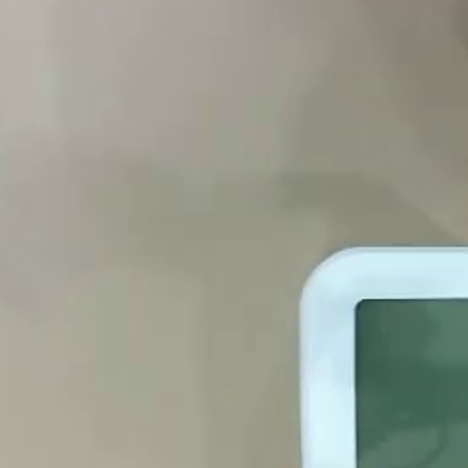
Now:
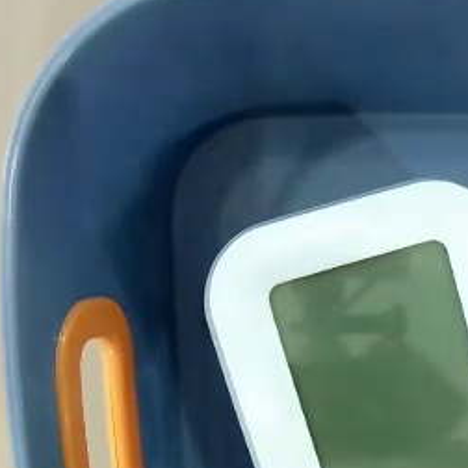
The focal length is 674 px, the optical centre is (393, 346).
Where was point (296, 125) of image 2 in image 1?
out of view
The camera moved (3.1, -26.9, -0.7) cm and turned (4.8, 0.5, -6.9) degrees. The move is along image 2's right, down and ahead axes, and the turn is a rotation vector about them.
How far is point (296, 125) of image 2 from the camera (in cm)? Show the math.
In image 1: out of view, so can't triangulate
Depth by eye ≈ 19.5 cm
